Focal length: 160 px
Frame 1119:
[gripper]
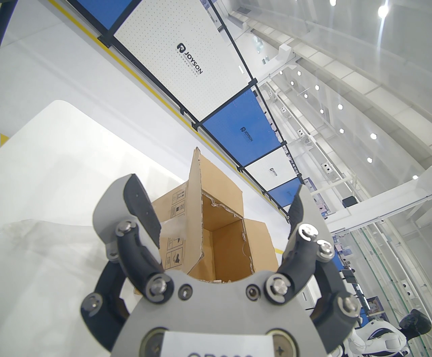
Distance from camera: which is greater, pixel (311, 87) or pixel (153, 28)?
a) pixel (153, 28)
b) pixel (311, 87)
b
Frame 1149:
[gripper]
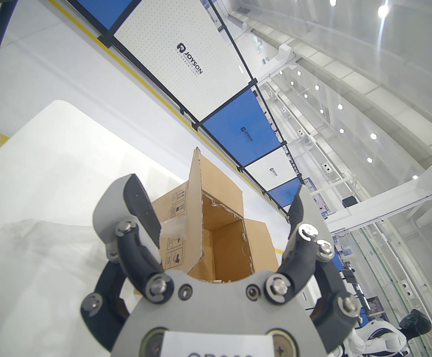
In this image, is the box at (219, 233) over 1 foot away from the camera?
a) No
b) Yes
b
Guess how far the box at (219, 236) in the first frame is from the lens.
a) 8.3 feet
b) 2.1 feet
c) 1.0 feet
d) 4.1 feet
b
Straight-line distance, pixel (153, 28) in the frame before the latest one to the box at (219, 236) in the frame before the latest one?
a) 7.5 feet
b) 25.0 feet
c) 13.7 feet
a
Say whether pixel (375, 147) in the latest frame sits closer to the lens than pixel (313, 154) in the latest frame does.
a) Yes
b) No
a
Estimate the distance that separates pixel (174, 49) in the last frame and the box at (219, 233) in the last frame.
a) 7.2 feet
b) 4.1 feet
a
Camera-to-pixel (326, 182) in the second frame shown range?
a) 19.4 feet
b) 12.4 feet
a
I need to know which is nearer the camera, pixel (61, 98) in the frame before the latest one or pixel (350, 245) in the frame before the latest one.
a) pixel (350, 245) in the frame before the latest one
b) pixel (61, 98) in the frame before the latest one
b
